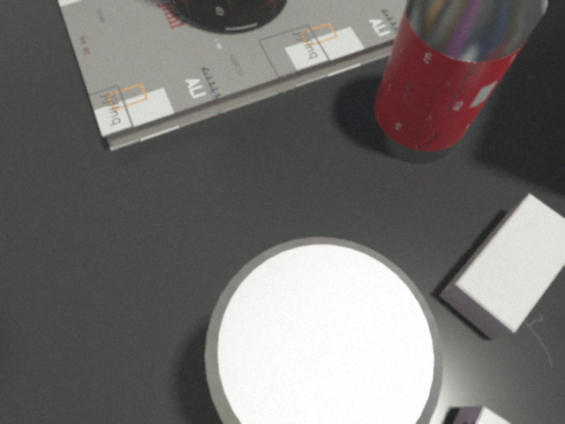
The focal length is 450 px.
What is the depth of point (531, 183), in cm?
28.1
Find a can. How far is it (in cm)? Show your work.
Position in the image: (323, 340)
Opposite edges: (207, 330), (437, 330)
Span in the image = 437 - 207 = 230 px
True span ≈ 6.4 cm
Depth = focal length × true span / span in the image = 450 × 6.4 / 230 = 12.5 cm
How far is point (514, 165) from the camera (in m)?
0.286
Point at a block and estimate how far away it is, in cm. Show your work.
Position in the image: (510, 268)
Opposite edges: (471, 321), (558, 214)
Span in the image = √((558 - 471)² + (321 - 214)²) = 138 px
True span ≈ 7.5 cm
Depth = focal length × true span / span in the image = 450 × 7.5 / 138 = 24.5 cm
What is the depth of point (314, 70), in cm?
30.3
